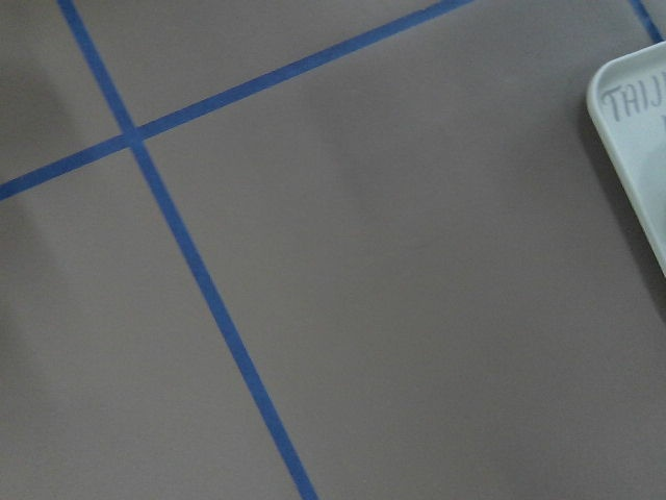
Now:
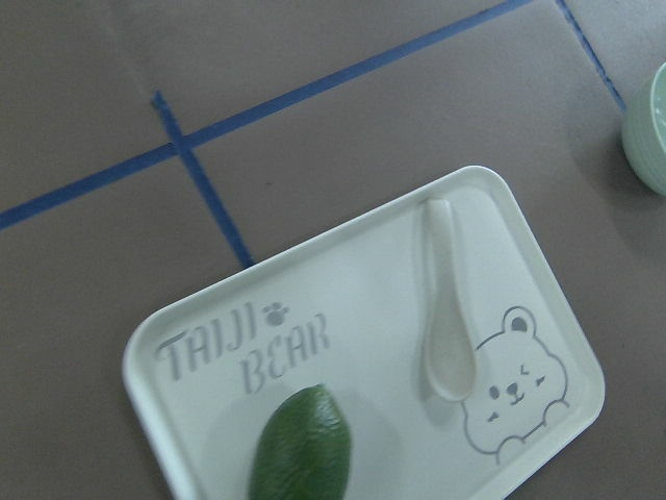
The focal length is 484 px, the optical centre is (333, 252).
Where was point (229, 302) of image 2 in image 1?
[648, 69]
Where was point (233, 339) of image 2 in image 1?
[655, 97]
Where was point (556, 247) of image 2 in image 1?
out of view
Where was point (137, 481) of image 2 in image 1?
[589, 194]
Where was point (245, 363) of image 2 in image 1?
[663, 117]
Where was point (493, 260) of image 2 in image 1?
out of view
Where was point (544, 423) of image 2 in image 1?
out of view
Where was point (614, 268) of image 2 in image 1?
out of view
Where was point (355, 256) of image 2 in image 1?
out of view
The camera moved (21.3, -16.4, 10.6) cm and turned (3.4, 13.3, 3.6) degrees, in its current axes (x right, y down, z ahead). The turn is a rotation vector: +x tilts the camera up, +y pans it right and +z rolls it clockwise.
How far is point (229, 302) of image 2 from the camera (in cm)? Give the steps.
Match in image 1: (648, 69)
Lens distortion: small
Without the rotation = (648, 69) rotated by (-3.4, -13.3, -3.6) degrees = (493, 105)
Shift in x = 493 - 229 = 264 px
Pixels from centre = 493 - 333 = 160 px
Depth = (focal length * move right - pixels from centre * move ahead) / shift = (484 * 21.3 - 160 * 10.6) / 264 = (10309.2 - 1696) / 264 = 8613.2 / 264 = 32.6 cm
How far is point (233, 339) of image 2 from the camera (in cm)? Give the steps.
Match in image 1: (655, 97)
Lens distortion: small
Without the rotation = (655, 97) rotated by (-3.4, -13.3, -3.6) degrees = (501, 129)
Shift in x = 501 - 233 = 268 px
Pixels from centre = 501 - 333 = 168 px
Depth = (focal length * move right - pixels from centre * move ahead) / shift = (484 * 21.3 - 168 * 10.6) / 268 = (10309.2 - 1780.8) / 268 = 8528.4 / 268 = 31.8 cm
